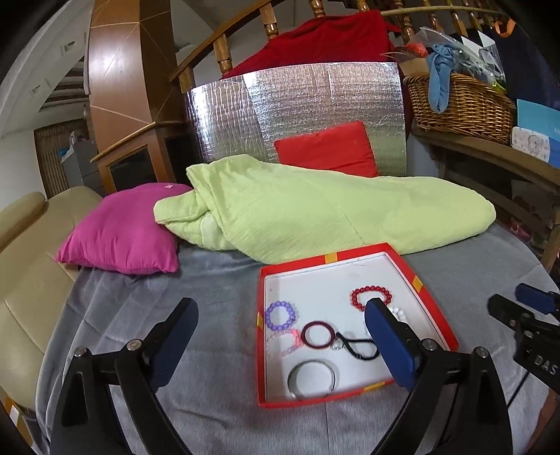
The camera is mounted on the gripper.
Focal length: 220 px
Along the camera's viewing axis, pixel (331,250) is 43.1 centimetres out.
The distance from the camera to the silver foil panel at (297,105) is 80.4 centimetres.
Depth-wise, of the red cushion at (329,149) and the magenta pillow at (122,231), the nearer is the magenta pillow.
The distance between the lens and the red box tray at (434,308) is 24.6 centimetres.
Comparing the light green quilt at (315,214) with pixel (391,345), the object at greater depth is the light green quilt at (315,214).
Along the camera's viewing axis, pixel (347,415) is 17.9 centimetres out.
